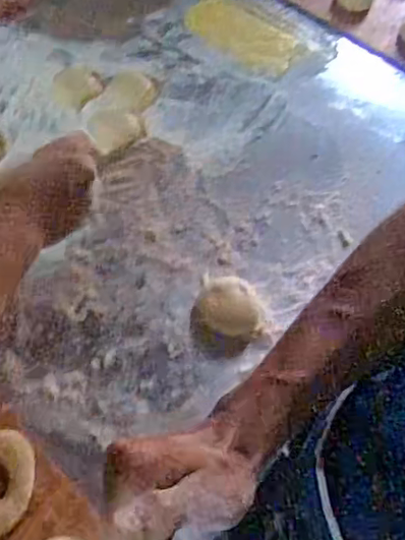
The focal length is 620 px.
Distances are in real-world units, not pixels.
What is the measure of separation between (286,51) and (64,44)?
0.279 metres

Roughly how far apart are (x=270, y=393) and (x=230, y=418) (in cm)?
3.3

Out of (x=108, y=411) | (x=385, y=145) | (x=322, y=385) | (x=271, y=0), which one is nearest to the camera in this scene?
(x=322, y=385)

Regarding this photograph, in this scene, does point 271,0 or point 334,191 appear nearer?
point 334,191

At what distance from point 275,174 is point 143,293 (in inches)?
8.20

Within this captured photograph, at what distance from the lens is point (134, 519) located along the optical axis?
0.333 metres

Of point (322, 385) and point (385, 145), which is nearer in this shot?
point (322, 385)

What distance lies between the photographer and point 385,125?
742 millimetres

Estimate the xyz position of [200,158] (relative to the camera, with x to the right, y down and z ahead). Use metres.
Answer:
(-0.001, -0.126, 0.690)

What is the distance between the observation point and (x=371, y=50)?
80.3 centimetres

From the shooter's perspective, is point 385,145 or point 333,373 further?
point 385,145

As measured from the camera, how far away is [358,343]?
17.75 inches

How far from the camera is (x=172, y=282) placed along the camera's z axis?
616 mm

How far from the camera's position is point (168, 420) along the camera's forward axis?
553 millimetres

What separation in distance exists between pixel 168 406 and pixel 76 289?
138 millimetres

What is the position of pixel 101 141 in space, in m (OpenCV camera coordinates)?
(-0.111, -0.141, 0.669)

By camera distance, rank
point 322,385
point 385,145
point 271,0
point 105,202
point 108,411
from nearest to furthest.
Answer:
point 322,385, point 108,411, point 105,202, point 385,145, point 271,0

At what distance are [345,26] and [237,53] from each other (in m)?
0.162

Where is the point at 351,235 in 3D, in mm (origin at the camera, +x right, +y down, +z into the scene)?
(155, -38, 668)

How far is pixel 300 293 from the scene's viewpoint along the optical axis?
0.631 metres

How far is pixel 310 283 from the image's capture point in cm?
63.7

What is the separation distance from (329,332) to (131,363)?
19.9cm

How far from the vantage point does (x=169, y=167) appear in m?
0.678
